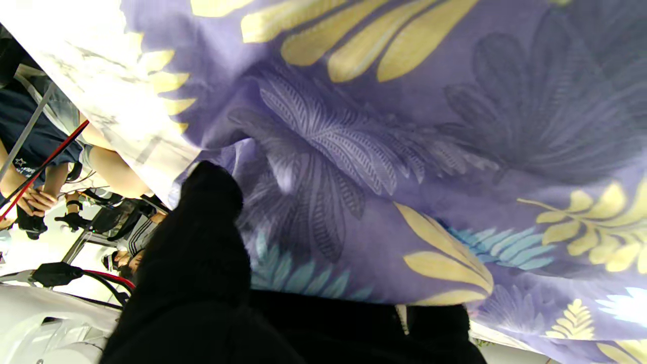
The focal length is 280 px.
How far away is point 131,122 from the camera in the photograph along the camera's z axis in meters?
0.241

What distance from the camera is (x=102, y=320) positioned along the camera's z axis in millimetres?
250

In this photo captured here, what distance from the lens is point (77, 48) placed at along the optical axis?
0.165 m

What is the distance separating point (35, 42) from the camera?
0.580 feet

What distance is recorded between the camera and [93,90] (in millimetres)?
210

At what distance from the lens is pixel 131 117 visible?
0.231m

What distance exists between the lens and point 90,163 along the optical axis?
40.10 inches

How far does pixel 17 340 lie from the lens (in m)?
0.229

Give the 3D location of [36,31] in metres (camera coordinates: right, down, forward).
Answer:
(-0.171, -0.098, 0.163)

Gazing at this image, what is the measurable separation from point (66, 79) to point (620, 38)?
30.6 centimetres

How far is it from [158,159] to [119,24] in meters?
0.206

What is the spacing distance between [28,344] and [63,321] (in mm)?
28

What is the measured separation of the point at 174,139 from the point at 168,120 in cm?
3.3

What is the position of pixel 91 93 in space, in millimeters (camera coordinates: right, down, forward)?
(-180, -79, 217)

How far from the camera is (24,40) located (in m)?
0.179

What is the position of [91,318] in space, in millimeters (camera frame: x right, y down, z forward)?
(-206, 114, 249)
